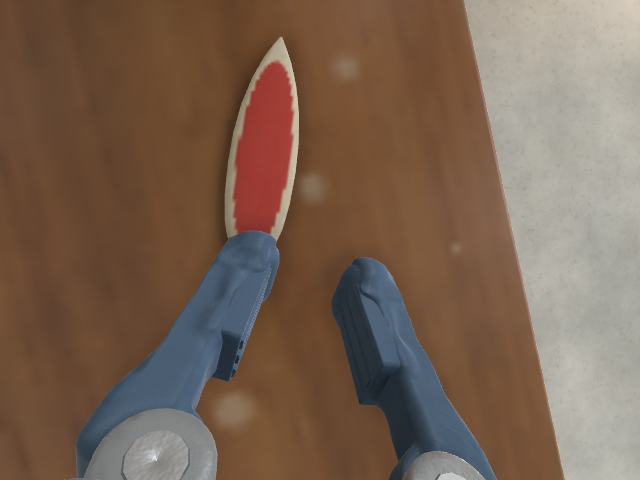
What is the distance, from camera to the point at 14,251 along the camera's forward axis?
0.13 metres

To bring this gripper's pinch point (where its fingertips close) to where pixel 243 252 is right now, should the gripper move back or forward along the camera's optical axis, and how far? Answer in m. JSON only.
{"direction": "back", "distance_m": 0.018}

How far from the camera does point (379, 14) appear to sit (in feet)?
0.51

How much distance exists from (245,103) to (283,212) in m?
0.04

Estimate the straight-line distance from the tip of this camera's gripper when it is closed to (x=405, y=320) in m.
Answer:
0.03

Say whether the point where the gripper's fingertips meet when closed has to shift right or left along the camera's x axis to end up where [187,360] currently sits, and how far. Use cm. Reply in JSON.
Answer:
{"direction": "left", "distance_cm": 2.2}

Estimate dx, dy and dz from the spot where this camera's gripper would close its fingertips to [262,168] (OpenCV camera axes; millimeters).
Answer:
(-17, -38, 20)

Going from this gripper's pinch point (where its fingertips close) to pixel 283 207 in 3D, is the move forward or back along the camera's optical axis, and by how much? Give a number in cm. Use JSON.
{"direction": "forward", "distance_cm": 2.2}

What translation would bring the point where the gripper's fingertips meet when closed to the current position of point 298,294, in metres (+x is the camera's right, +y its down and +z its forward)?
(-0.004, 0.010, 0.028)

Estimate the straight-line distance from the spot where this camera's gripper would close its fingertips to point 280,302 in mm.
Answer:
32

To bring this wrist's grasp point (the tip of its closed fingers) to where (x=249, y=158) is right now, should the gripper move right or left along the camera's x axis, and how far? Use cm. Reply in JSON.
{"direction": "left", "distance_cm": 2.2}

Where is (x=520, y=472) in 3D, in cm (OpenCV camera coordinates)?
(8.8, 10.2, 16.8)

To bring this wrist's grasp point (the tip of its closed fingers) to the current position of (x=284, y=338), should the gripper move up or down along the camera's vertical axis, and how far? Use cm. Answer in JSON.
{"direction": "down", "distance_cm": 2.7}

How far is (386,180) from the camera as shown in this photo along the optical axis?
0.16m

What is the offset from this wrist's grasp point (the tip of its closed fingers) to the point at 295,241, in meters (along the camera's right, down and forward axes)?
(-0.005, -0.011, 0.027)

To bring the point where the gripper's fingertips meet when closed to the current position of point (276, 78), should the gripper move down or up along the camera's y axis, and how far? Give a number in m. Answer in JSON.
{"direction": "up", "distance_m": 0.072}

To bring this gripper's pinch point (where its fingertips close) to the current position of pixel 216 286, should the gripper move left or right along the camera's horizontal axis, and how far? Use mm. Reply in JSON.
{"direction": "left", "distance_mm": 21}

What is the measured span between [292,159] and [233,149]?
0.073 ft

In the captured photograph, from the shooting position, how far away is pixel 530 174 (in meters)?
1.06

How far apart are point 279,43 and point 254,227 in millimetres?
70
